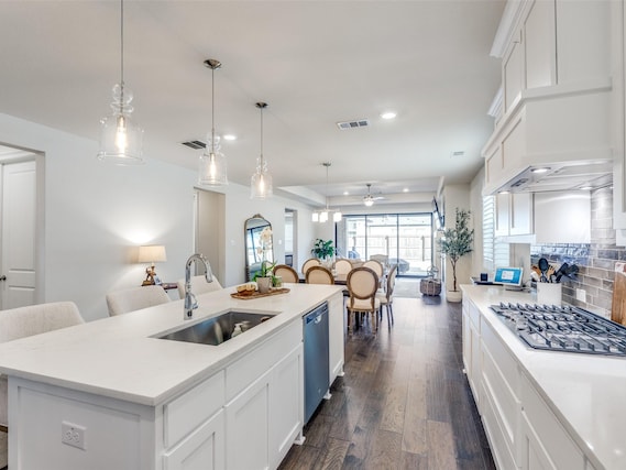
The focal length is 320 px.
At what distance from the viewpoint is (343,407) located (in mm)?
2678

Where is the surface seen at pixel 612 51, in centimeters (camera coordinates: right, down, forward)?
(115, -71, 126)

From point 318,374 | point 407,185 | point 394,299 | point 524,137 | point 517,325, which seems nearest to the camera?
point 524,137

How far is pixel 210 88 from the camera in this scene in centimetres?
273

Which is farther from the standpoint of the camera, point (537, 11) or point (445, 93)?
point (445, 93)

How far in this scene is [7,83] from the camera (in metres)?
2.60

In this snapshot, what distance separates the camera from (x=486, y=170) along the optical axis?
7.74ft

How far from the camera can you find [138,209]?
4709 mm

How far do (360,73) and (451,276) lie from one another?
19.9 feet

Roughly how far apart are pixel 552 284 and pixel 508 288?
2.79 ft

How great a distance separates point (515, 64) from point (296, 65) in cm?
142

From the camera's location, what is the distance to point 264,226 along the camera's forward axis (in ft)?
26.9

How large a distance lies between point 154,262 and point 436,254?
343 inches

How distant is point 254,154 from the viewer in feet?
15.7

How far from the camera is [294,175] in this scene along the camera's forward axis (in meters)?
6.29

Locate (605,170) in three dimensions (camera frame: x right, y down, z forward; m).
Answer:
(1.38, -0.31, 1.55)

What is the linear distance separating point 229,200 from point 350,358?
4375 mm

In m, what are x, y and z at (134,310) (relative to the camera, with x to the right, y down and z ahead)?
(-1.33, 0.57, 2.39)

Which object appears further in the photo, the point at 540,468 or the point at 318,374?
the point at 318,374

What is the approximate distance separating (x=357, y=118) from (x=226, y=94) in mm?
1371

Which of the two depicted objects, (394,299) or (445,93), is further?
(394,299)

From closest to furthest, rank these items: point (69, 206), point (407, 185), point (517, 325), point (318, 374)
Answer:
point (517, 325), point (318, 374), point (69, 206), point (407, 185)

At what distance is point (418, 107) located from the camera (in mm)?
3165
